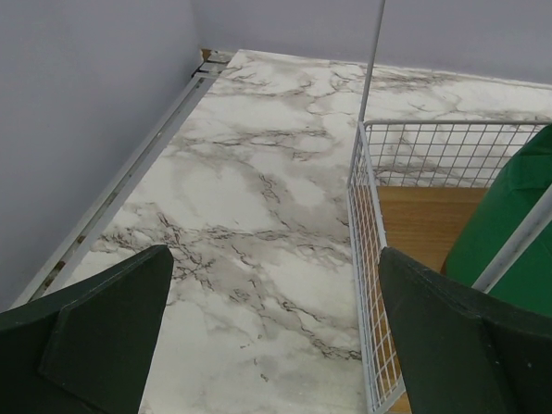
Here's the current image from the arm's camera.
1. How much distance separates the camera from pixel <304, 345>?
~25.3 centimetres
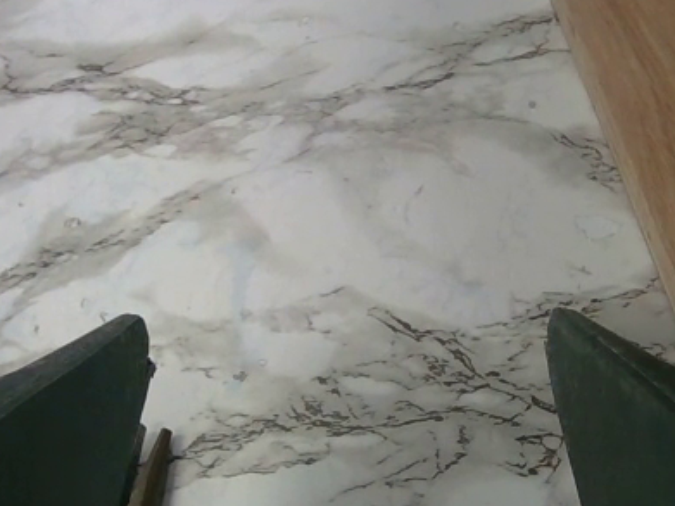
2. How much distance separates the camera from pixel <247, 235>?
~25.9 centimetres
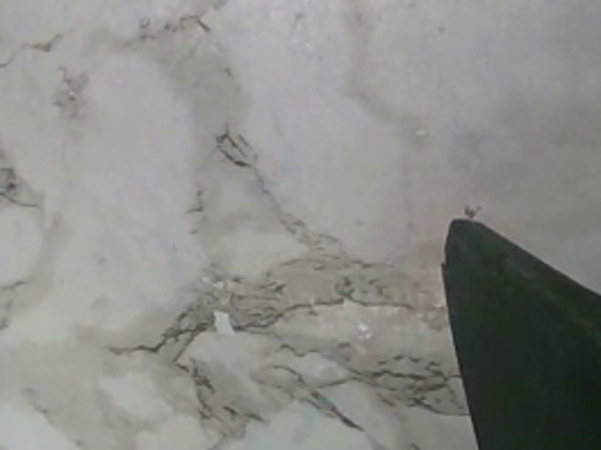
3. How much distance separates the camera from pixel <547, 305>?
~10.6 centimetres
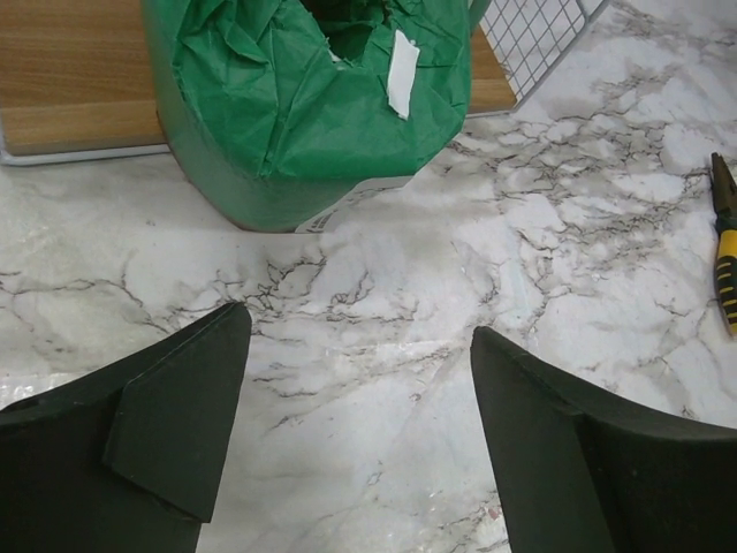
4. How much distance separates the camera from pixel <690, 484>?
~4.9 centimetres
